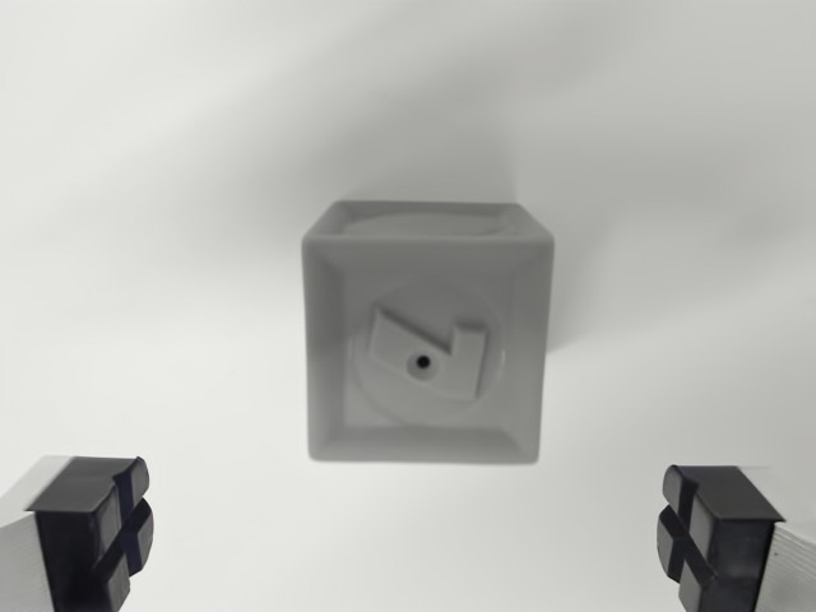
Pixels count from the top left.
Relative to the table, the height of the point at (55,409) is 0.0 centimetres.
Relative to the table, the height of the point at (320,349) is 5.0 centimetres.
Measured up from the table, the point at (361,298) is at 4.8 centimetres.
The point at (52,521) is 11.3 centimetres above the table.
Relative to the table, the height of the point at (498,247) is 4.8 centimetres.
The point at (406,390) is 4.8 centimetres above the table.
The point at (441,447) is 4.9 centimetres above the table.
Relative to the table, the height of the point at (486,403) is 4.7 centimetres.
